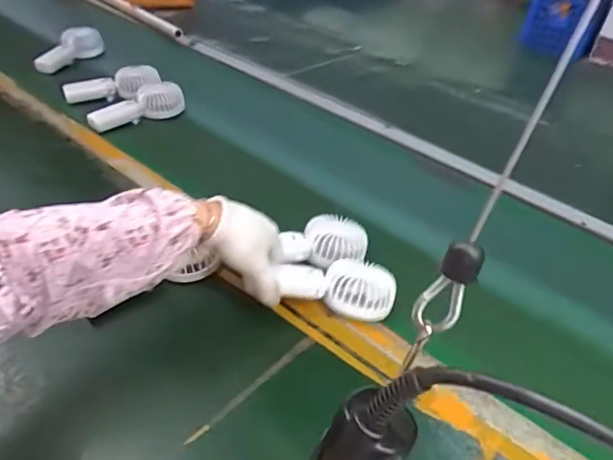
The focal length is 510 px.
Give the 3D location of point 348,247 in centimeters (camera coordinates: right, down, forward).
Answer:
(5.6, 2.3, 67.3)

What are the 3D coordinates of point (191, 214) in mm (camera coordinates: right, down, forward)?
(-112, -15, 495)

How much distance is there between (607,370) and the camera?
2.244 ft

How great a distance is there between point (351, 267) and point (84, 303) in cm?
30.4

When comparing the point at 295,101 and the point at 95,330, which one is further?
the point at 295,101

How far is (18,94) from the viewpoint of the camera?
954 millimetres

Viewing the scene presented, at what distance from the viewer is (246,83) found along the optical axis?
113.1 cm

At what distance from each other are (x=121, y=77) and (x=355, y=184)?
50.7 cm

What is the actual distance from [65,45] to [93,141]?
337 mm

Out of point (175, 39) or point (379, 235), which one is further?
point (175, 39)

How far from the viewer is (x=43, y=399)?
0.50 metres

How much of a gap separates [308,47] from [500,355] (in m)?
0.91

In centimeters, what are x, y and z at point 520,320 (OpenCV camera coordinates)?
(31.5, 13.3, 74.8)

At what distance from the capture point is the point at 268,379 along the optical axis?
54.1 cm

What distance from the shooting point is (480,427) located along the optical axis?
0.51m

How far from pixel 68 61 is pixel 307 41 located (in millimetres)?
588

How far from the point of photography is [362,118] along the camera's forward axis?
1.04 metres

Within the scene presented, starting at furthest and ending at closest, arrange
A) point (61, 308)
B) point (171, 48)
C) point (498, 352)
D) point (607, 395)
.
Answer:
point (171, 48), point (498, 352), point (607, 395), point (61, 308)

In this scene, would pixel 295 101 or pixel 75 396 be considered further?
pixel 295 101

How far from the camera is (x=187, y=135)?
3.071 feet

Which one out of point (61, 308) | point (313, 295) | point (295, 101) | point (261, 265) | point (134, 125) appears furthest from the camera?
point (295, 101)

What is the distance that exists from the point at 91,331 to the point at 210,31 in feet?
3.13

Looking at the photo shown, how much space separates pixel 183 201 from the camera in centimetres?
50.1
